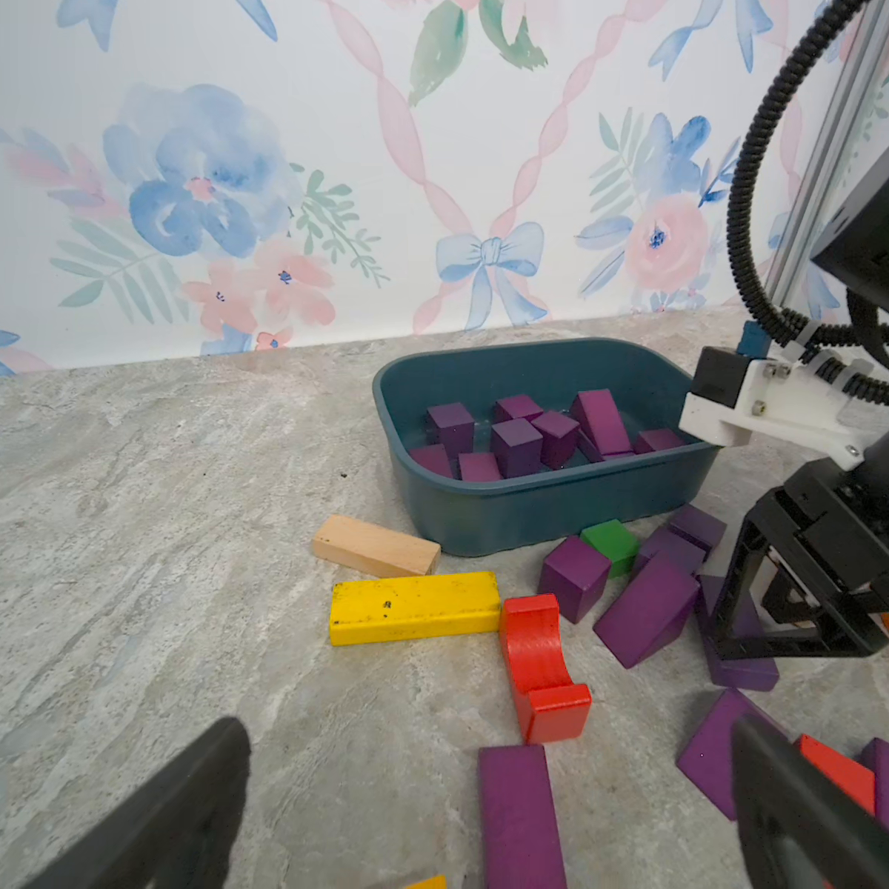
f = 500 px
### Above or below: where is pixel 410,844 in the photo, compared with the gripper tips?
below

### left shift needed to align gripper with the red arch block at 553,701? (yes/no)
no

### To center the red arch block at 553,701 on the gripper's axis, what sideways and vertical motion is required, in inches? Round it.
right 1 in; down 4 in

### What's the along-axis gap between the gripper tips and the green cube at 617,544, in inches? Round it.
approximately 8 in

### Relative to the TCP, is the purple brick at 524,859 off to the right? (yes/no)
yes

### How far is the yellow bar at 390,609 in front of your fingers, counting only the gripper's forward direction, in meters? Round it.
approximately 0.14 m

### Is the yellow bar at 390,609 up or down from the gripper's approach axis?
down

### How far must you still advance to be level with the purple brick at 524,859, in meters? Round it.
approximately 0.04 m

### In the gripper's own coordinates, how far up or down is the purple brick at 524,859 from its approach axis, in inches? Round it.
down 5 in

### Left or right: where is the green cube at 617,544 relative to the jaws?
right

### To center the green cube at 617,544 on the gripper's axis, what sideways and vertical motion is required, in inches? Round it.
right 3 in; down 4 in

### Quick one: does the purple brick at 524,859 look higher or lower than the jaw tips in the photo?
lower

